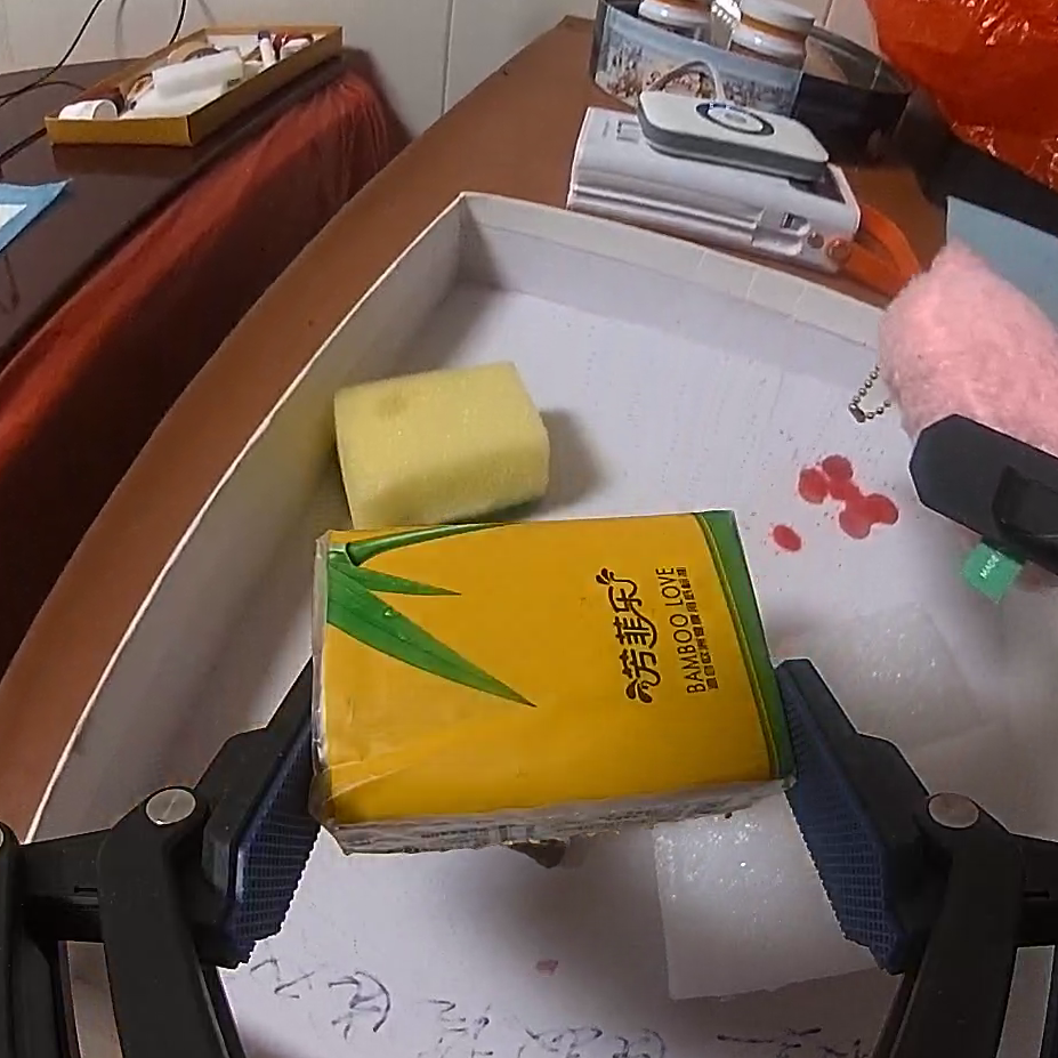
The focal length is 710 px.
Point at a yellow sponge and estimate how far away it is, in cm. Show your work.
Location: (441, 441)
Edges: (337, 460), (547, 434)
Span in pixels = √((547 − 337)² + (460 − 434)²) = 212 px
Real span ≈ 6.0 cm
Distance = focal length × real span ÷ span in pixels = 710 × 6.0 ÷ 212 = 20.1 cm
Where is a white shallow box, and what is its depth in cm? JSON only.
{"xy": [660, 243], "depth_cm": 26.1}
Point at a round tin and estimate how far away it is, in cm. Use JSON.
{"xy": [715, 51], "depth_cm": 38.6}
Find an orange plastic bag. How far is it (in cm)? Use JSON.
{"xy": [1046, 61], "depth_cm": 33.4}
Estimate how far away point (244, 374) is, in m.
0.24
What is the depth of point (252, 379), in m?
0.23
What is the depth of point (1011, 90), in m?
0.37
